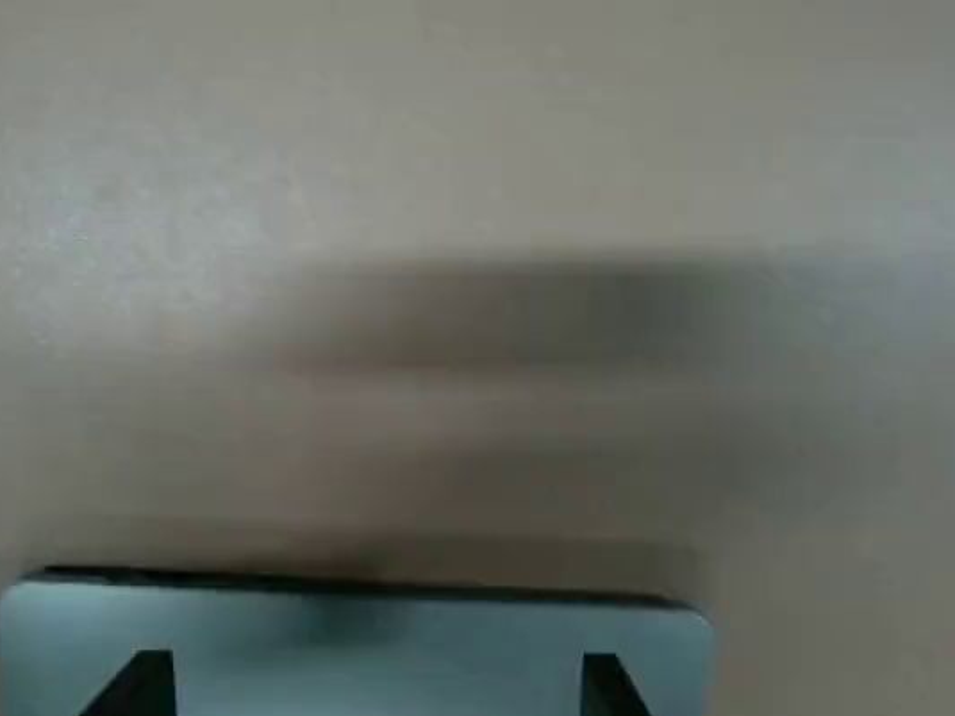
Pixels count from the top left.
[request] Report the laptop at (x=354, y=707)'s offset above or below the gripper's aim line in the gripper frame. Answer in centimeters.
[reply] Down: 3.4 centimeters.
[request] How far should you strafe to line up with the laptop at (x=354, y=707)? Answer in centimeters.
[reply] Left: 1.2 centimeters.
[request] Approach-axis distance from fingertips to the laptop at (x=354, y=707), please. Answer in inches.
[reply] 1.7 inches.
